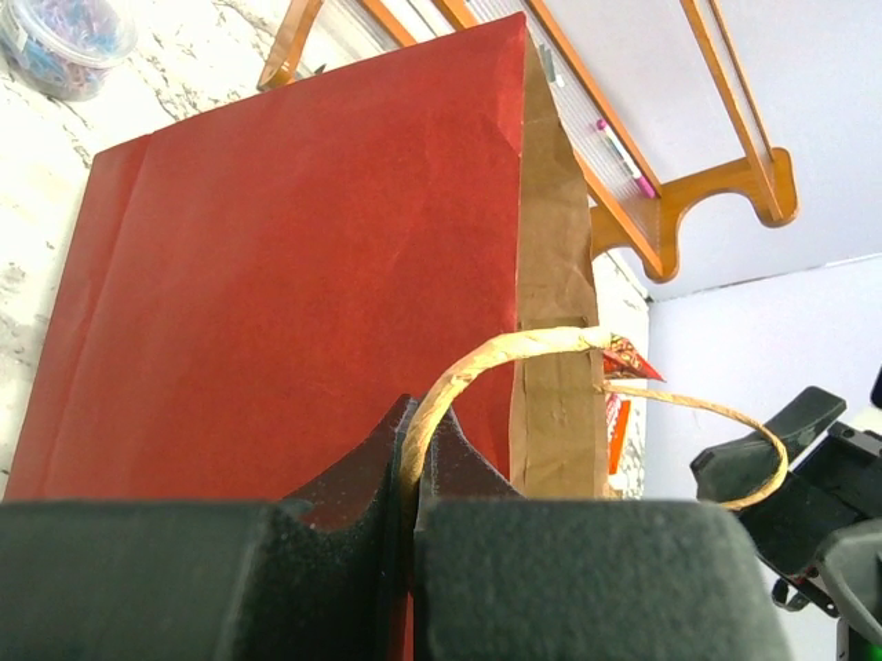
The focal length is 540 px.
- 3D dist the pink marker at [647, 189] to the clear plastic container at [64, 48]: 594 millimetres
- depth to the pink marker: 669 millimetres
